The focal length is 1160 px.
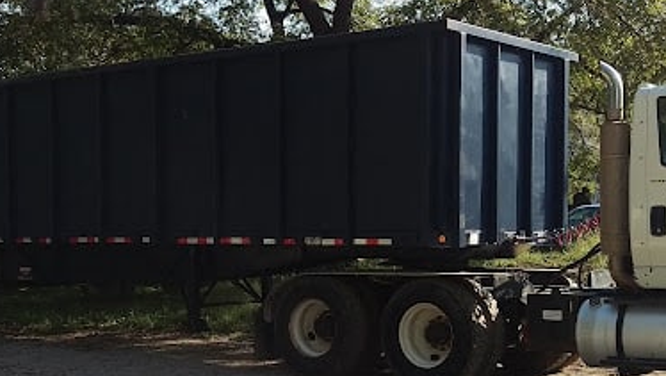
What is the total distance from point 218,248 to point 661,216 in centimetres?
479

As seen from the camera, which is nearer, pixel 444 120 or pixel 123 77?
pixel 444 120

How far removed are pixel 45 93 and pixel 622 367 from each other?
767 centimetres

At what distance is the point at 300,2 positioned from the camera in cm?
1751

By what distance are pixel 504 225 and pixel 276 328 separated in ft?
7.88

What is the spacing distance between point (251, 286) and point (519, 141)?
4.16 meters

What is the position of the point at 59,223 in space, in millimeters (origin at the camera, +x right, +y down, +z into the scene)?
(-3189, 417, 13634)

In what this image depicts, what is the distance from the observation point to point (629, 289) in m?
9.72

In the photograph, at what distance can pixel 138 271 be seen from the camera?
1311 centimetres

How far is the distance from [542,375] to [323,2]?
9.47m

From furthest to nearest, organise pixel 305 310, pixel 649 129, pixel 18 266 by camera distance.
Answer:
pixel 18 266 > pixel 305 310 > pixel 649 129

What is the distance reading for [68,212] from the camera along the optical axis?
13548 millimetres

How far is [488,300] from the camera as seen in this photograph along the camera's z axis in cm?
1004

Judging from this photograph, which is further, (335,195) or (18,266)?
(18,266)

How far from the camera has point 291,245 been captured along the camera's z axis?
11.2 metres

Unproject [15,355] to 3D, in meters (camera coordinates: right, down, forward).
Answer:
(-3.63, 1.92, 13.34)

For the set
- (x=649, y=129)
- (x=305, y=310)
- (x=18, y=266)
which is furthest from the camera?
(x=18, y=266)

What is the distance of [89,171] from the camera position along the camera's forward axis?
1325cm

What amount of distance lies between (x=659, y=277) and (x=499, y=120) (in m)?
2.11

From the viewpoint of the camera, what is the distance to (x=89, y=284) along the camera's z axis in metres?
13.9

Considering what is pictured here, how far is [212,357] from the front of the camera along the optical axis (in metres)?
13.0

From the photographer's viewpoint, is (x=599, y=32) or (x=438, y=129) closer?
(x=438, y=129)

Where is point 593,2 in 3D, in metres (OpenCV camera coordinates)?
(3.46, -2.46, 15.39)
